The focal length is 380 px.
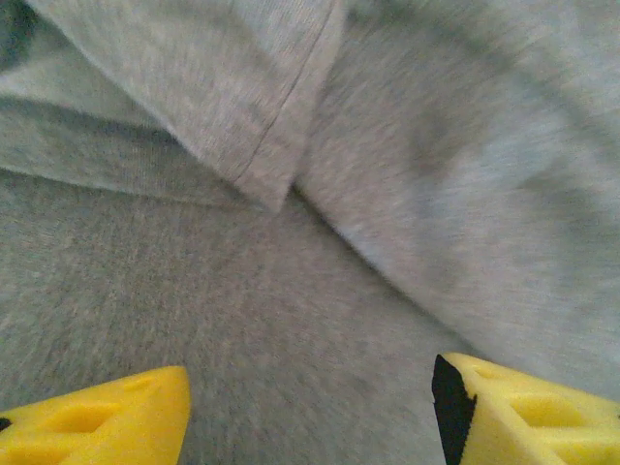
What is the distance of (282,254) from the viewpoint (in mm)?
134

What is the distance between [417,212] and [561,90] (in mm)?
93

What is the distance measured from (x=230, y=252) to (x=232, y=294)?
0.047 ft

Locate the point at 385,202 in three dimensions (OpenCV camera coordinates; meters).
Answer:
(0.030, -0.012, 0.145)

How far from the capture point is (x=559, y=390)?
2.76 inches

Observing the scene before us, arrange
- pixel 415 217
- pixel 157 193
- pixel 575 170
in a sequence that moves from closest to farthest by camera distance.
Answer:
pixel 157 193 < pixel 415 217 < pixel 575 170

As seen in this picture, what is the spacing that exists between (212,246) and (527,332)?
0.134m

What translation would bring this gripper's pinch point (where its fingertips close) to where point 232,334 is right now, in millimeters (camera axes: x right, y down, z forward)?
(-26, 0, 36)

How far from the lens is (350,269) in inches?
5.54

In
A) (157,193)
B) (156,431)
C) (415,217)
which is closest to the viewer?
(156,431)

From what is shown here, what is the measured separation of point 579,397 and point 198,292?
10.4 cm

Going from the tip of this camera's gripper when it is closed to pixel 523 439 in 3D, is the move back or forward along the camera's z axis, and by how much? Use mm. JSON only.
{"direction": "back", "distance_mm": 37}

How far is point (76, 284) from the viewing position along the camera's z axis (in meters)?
0.117

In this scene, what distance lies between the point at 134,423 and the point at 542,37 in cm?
20.6

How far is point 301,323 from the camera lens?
135 mm

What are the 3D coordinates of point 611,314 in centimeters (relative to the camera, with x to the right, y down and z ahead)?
(14.0, 3.7, 17.2)

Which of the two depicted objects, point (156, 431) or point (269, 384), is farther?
point (269, 384)

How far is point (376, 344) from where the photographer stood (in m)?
0.143

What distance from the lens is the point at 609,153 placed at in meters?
0.175

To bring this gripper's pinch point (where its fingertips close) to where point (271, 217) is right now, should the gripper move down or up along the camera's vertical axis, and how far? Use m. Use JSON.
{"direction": "up", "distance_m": 0.040}

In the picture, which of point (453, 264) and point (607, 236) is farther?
point (607, 236)

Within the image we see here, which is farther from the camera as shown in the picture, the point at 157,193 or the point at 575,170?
the point at 575,170

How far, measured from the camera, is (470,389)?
0.073m

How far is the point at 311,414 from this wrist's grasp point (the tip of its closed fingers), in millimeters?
52

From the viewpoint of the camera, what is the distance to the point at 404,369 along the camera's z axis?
0.145 meters

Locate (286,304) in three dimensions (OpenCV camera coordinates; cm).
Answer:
(-0.7, 2.5, 13.4)
